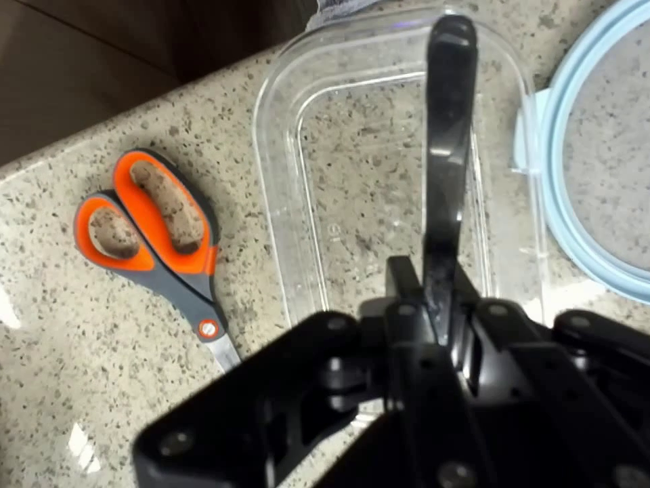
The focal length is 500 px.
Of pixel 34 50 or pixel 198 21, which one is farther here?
pixel 198 21

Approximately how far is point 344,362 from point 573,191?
0.742ft

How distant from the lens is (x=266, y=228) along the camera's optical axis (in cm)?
29.1

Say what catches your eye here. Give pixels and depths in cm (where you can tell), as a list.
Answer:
- clear container [279, 202]
- light blue lid [556, 183]: 27.6 cm
- spoon [448, 129]: 12.9 cm

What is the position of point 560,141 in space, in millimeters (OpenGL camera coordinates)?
(132, 57, -274)

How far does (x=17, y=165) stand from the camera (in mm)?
288

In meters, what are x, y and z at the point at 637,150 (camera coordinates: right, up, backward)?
(0.179, 0.053, -0.280)

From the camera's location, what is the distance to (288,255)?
0.29 meters

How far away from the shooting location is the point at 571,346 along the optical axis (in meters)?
0.12

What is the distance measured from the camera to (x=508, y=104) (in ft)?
0.91

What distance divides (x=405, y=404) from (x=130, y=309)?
0.25 metres

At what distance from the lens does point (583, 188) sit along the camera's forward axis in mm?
284

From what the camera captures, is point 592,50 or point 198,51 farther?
point 198,51

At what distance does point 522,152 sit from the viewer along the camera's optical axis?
27.6cm

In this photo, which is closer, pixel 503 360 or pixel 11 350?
pixel 503 360

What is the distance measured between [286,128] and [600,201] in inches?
7.36

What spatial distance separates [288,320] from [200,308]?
5.2cm

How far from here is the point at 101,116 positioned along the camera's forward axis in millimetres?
566
